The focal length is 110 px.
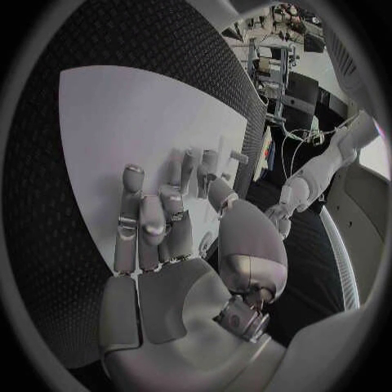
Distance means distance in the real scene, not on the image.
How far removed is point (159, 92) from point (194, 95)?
52 mm

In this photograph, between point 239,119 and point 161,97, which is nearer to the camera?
point 161,97

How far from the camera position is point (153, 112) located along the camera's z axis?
0.093m

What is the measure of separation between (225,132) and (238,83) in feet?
0.364

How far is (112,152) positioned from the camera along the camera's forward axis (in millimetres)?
78

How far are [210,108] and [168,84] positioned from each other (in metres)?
0.079

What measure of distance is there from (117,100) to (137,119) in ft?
0.079

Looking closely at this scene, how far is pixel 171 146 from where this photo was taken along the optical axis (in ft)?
0.411

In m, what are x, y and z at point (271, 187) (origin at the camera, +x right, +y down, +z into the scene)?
(1.641, -0.123, 1.943)

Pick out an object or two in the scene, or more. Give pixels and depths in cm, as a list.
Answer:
- white board (123, 122): 7.7 cm

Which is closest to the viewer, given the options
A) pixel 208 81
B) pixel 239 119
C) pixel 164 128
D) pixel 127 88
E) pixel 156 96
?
pixel 127 88

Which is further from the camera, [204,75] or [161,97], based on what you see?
[204,75]

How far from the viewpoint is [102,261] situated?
0.103 metres

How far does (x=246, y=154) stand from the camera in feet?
1.270

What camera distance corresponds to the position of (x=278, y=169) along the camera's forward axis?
5.902ft

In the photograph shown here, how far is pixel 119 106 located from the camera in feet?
0.225

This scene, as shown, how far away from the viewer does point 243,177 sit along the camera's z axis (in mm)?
457

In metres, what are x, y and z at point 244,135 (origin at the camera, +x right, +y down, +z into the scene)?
(0.162, -0.152, 0.302)
